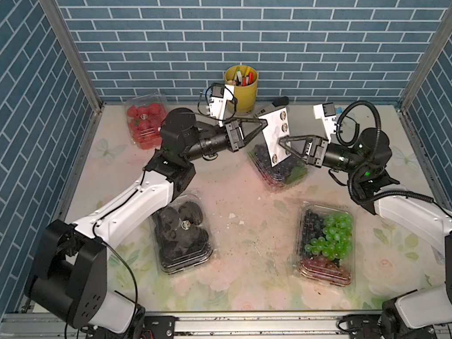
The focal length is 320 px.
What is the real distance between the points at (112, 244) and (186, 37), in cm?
75.5
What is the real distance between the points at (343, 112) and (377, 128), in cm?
12.4
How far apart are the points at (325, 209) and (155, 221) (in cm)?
46.3
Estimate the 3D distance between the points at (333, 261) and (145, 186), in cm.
53.2
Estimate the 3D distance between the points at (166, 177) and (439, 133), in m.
0.931
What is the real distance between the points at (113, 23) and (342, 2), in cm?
70.4
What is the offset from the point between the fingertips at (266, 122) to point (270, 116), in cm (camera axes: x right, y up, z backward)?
0.8, 1.5, -0.7
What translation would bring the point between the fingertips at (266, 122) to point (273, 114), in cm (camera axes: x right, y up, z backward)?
1.6, 1.8, -1.0
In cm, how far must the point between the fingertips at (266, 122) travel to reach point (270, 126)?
2.6
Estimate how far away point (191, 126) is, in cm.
59.5
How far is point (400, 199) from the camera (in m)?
0.595
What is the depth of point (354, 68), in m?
1.153
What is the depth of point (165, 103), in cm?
115.0
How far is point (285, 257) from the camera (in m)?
0.872
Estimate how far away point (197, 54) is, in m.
1.109
